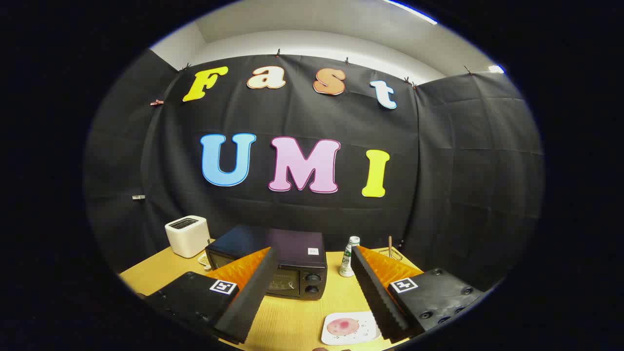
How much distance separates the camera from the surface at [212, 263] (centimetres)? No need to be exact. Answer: 33
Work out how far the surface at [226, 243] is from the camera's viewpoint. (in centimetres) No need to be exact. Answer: 39
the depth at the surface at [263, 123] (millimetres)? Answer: 771
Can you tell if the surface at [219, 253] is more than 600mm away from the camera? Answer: nope
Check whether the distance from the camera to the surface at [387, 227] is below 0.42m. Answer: nope
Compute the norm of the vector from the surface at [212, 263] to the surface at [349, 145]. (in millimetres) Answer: 878
